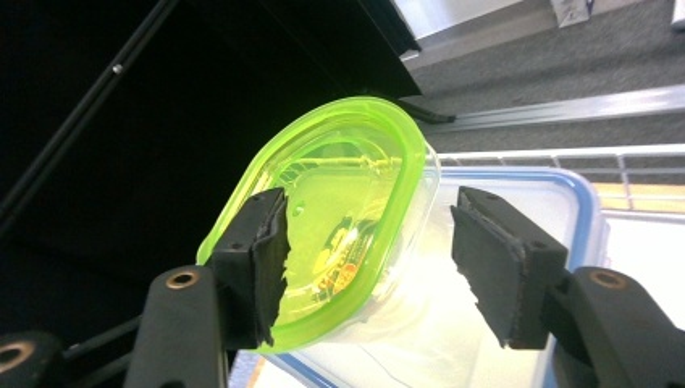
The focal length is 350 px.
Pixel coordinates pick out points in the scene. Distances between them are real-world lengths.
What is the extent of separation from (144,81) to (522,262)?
1255 millimetres

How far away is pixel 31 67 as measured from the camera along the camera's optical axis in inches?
35.36

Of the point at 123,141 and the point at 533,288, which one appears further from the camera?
the point at 123,141

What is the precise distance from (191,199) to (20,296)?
508mm

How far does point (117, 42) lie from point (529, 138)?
1.327 meters

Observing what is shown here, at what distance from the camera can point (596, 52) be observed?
1.205 m

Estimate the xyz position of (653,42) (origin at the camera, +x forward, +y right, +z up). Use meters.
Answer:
(1.095, 0.976, 0.472)

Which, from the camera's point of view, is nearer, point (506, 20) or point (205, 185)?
point (205, 185)

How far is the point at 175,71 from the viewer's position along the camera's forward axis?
114.6 cm

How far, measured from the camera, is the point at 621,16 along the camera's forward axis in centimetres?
121.8

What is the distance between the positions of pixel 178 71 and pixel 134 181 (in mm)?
386

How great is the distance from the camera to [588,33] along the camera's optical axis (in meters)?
1.269

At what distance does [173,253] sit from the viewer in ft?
3.891

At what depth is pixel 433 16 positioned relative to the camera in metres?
1.747

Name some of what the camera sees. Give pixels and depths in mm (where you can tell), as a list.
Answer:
- blue-rimmed lid (567, 194): 143 mm
- lime-green lid (340, 219)
- white wire rack (556, 154)

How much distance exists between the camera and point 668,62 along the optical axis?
1034 mm

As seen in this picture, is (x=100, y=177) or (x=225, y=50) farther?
(x=225, y=50)

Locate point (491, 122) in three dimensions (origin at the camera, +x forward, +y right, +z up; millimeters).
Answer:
(1309, 561, 267)
